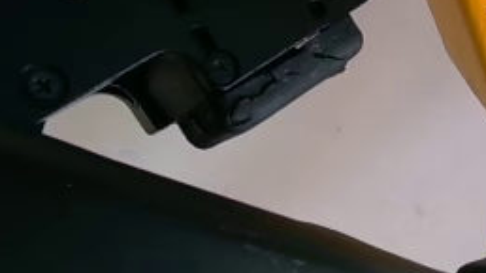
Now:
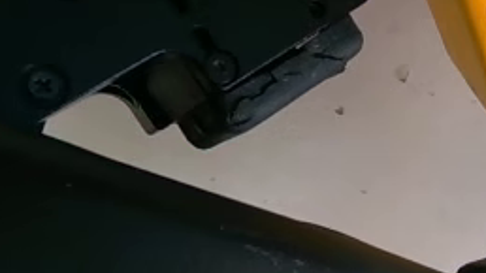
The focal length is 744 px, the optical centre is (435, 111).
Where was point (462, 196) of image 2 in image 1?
[432, 65]
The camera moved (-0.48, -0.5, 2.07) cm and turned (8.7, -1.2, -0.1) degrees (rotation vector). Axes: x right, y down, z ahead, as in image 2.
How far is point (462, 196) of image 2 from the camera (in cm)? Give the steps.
In image 1: (432, 65)
Lens distortion: small
Without the rotation = (432, 65) rotated by (-8.7, 1.2, 0.1) degrees = (448, 178)
Parallax in y = 178 − 196 = -18 px
Pixels from centre = 178 − 111 = 67 px
Depth = (focal length × move down − pixels from centre × move ahead) ÷ parallax = (744 × (-0.5) − 67 × 2.07) ÷ (-18) = (-372 − 138.69) ÷ (-18) = -510.69 ÷ (-18) = 28.4 cm
